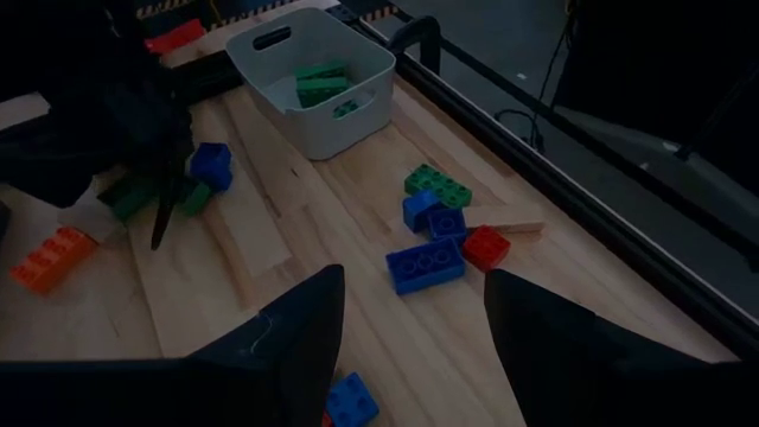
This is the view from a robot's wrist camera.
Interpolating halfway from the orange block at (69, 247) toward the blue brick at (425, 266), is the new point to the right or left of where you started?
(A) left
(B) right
B
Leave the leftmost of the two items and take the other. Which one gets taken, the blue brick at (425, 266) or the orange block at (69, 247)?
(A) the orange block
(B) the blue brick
B
